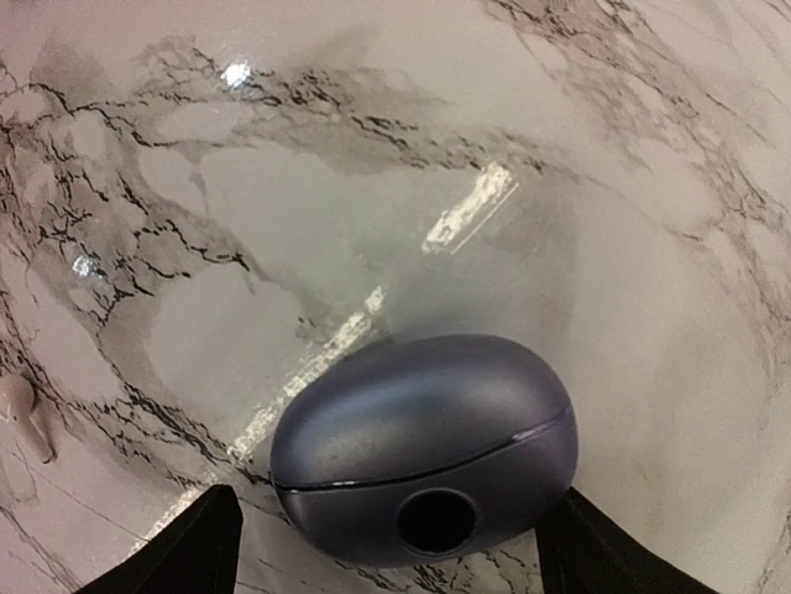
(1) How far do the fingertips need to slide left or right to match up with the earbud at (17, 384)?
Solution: It's 124 mm left.
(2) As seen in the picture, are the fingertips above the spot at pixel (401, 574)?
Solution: Yes.
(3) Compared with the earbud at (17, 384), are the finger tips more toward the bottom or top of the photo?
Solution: The finger tips are nearer the bottom of the photo than the earbud at (17, 384).
